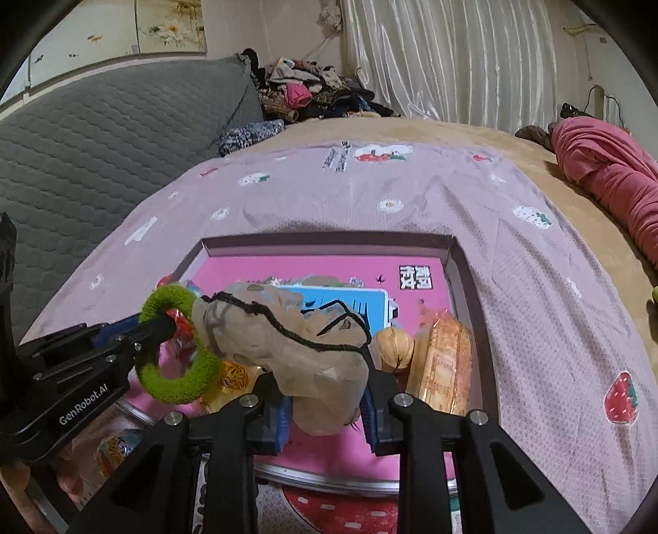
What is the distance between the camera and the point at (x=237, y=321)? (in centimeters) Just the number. 7.7
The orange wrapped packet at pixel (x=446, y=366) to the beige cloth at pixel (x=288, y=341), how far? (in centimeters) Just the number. 10.3
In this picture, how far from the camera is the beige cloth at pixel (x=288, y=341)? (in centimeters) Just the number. 7.9
